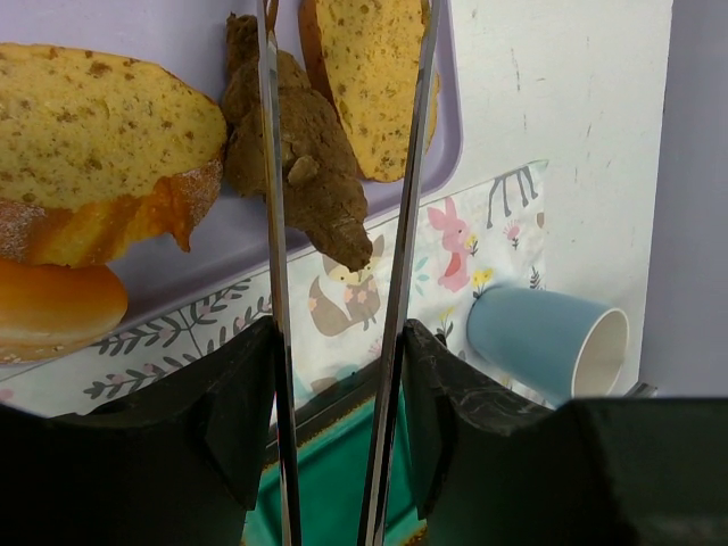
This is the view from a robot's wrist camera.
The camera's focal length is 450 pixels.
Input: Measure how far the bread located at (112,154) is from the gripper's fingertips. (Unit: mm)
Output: 106mm
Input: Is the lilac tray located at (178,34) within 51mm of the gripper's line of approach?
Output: no
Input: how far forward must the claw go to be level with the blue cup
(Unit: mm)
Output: 83mm
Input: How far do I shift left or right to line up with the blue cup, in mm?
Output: right: 148mm
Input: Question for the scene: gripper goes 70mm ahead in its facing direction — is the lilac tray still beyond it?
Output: yes
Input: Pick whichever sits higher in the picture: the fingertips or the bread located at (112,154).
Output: the bread located at (112,154)
